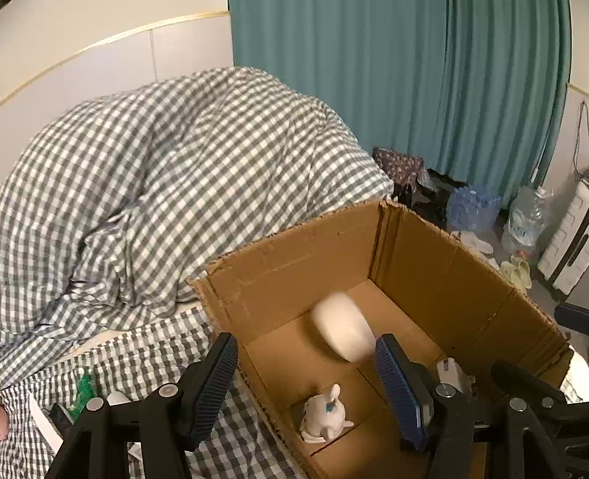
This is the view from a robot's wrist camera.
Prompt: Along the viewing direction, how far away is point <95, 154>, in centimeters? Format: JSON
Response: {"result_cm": 26.1}

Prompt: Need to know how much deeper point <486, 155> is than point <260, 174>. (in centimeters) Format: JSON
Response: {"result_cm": 119.0}

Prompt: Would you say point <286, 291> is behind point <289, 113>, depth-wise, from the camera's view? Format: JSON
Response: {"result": false}

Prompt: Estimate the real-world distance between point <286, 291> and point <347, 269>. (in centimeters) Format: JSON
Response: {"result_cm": 9.0}

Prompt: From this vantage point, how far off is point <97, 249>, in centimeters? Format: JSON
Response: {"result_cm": 28.3}

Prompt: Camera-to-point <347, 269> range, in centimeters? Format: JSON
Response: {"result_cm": 33.8}

